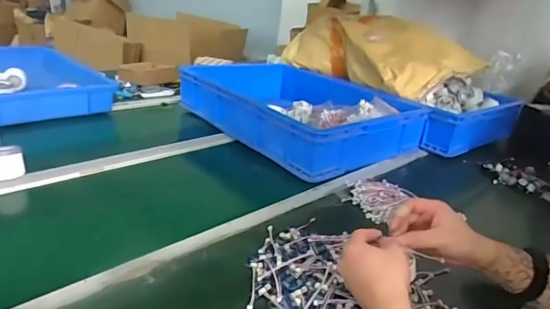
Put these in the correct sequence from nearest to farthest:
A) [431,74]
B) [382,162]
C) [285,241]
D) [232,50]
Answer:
[285,241] < [382,162] < [431,74] < [232,50]

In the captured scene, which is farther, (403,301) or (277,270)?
(277,270)

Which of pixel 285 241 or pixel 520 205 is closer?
pixel 285 241

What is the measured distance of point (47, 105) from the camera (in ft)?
3.394

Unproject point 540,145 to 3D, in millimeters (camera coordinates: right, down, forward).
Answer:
(730, -24, 1152)

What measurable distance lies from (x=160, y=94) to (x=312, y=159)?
2.227 ft

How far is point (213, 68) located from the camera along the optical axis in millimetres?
1230

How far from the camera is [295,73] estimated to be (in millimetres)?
1436

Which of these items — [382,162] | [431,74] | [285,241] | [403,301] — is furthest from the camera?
[431,74]

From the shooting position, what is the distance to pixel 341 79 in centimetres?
135.6

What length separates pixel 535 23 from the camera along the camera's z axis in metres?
1.446

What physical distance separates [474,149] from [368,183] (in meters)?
0.478

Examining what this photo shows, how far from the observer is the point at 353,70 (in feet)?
4.187

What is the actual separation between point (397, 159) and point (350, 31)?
469 mm

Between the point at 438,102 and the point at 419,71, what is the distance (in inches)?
8.54

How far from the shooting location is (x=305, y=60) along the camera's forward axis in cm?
142.1

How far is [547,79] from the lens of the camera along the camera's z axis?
4.567 ft

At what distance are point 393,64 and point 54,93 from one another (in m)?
0.892

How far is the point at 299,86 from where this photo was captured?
143.0 centimetres

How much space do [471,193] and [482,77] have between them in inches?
24.41

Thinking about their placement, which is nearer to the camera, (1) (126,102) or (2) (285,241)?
(2) (285,241)

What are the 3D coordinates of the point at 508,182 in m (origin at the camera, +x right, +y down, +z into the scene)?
(0.571, 0.067, 1.027)

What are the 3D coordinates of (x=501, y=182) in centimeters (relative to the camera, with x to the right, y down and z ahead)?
(56.1, 7.0, 104.0)
